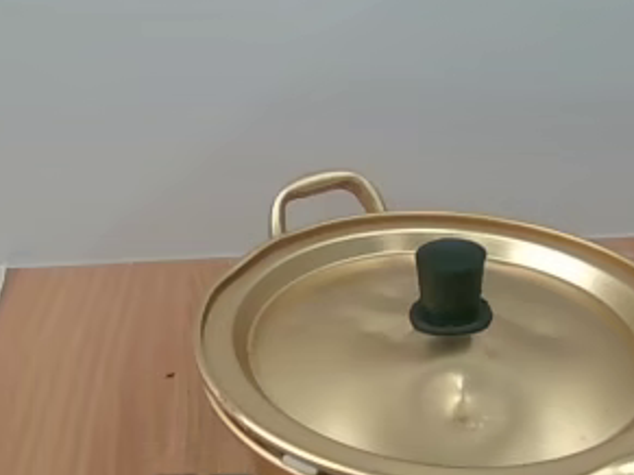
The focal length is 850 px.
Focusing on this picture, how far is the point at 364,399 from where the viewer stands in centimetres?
25.8

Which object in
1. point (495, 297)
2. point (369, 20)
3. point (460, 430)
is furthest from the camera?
point (369, 20)

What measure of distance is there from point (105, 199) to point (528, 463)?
0.313 meters

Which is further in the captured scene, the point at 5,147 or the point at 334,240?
the point at 5,147

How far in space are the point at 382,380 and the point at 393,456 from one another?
3.1cm

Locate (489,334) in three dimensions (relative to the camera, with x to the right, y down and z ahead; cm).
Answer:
(5.6, 3.2, 27.8)

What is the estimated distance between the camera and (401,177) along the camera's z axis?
484mm

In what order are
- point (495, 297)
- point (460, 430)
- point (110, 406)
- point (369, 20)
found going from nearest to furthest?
point (460, 430) < point (495, 297) < point (110, 406) < point (369, 20)

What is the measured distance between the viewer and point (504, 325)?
283 millimetres

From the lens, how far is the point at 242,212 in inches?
19.16

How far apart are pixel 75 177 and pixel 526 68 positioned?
0.251 m

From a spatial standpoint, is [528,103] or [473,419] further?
[528,103]

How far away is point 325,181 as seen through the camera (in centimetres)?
36.7

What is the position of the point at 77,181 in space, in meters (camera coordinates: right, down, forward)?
(-0.133, -0.031, 0.472)

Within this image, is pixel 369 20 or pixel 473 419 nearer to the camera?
pixel 473 419

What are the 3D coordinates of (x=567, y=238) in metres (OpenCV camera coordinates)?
(0.099, 0.001, 0.342)

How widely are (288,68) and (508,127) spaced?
0.411 ft

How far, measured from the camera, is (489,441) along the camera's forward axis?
0.240 metres

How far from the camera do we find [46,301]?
1.491 ft

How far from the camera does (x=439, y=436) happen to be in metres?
0.242

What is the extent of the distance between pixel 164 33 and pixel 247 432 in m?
0.256

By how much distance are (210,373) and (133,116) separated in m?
0.228

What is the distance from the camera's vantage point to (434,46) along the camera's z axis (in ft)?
1.482
